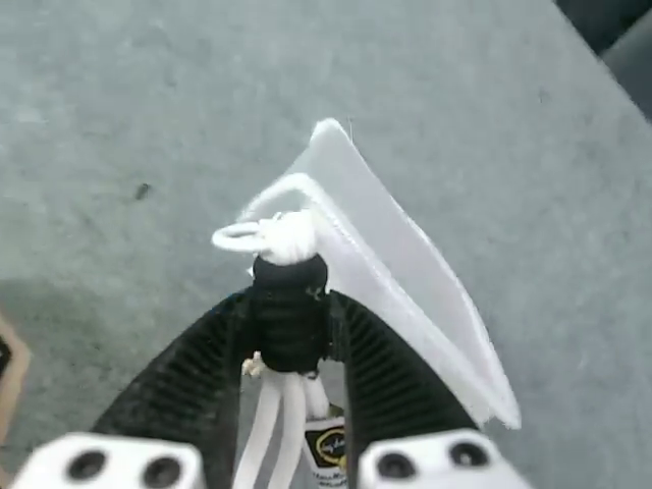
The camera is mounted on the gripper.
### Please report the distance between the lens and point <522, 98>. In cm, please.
39.3

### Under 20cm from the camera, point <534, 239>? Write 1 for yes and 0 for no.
0

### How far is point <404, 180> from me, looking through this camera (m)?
0.361

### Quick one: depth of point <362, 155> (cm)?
35.8

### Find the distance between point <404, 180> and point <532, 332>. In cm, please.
15.4

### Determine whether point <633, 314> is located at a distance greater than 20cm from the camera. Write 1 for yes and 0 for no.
1

